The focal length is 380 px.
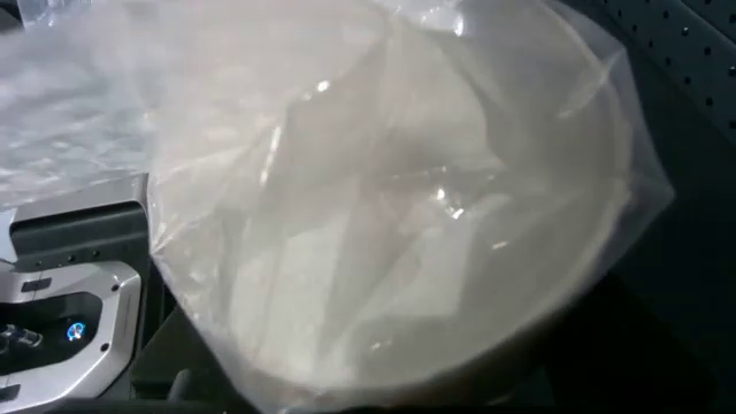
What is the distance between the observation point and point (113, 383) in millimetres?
334

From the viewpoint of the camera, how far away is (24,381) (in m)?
0.320

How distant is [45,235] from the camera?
1.313 feet

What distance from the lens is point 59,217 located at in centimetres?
40.6

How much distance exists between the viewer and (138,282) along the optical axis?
390mm

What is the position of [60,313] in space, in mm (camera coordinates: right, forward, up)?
(-298, 362, -104)

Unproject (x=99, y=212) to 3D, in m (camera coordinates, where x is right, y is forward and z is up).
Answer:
(-0.296, 0.412, -0.006)

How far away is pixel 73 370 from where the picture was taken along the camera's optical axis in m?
0.323

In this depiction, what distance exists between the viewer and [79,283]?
1.206 ft

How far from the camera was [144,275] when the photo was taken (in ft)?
1.310

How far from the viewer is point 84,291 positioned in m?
0.363

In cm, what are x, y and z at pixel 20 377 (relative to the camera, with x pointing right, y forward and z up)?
(-29.9, 32.2, -14.8)
